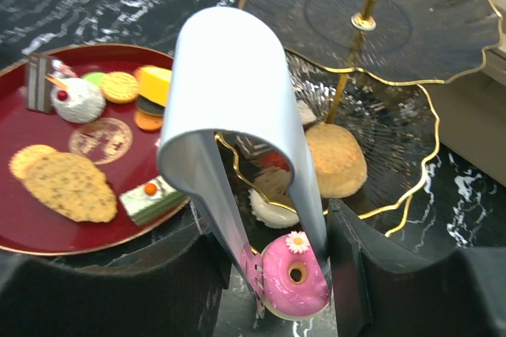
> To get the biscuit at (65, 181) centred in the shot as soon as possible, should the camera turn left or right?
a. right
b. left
b.
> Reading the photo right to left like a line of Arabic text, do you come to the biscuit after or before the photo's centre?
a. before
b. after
b.
